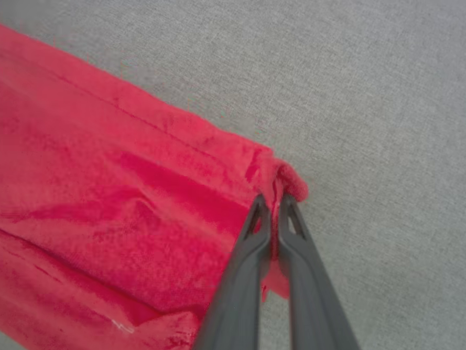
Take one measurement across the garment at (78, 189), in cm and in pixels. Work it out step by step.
Physical span: about 20.0 cm
Opposite edges: (10, 335), (128, 83)
Apparent span = sqrt((128 - 10)^2 + (335 - 83)^2) = 278 px
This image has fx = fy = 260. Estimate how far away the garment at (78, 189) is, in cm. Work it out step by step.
Distance = focal length * physical span / apparent span = 260 * 20.0 / 278 = 18.7 cm
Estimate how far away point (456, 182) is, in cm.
20.1
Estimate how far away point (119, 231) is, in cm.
17.6
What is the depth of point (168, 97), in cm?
19.0
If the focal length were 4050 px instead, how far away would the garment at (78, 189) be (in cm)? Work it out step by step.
Distance = focal length * physical span / apparent span = 4050 * 20.0 / 278 = 291.4 cm
